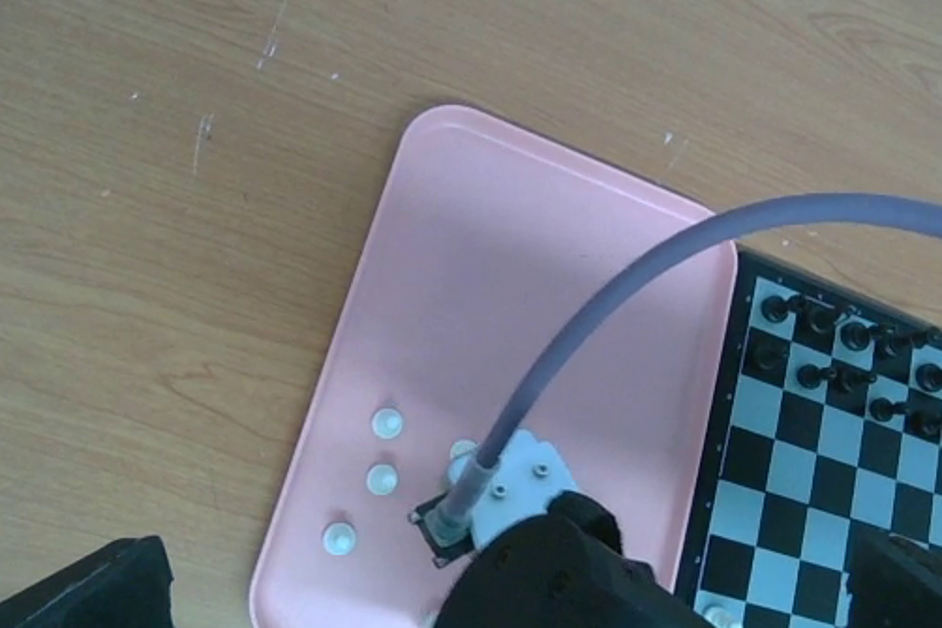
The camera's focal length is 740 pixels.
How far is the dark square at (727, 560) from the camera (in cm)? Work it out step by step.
True size ~ 3.1 cm
Endpoints: (721, 595), (732, 540)
Size in pixels = sqrt((732 - 721)**2 + (595 - 540)**2) = 56 px
Depth = focal length * true size / size in pixels = 740 * 3.1 / 56 = 41.0 cm
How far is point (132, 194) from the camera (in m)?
0.37
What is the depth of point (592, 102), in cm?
46.1
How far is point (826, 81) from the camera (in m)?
0.53
